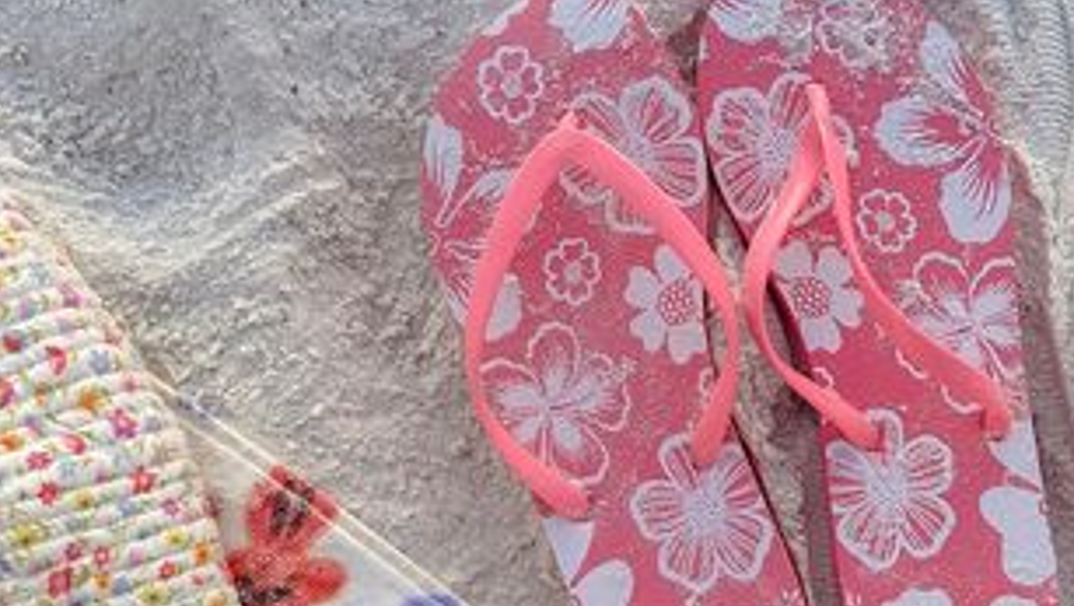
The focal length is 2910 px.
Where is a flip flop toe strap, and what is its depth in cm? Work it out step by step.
Position in the image: (498, 264)
Opposite edges: (571, 113), (589, 513)
Size in the image = √((589 - 571)² + (513 - 113)²) = 400 px
Actual size ≈ 13.4 cm
Depth = focal length · actual size / size in the image = 2910 · 13.4 / 400 = 97.5 cm
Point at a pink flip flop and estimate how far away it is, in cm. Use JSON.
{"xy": [613, 355], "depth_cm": 101.0}
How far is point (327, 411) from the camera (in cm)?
99.7
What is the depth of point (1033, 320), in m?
1.01
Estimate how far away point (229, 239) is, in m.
1.00
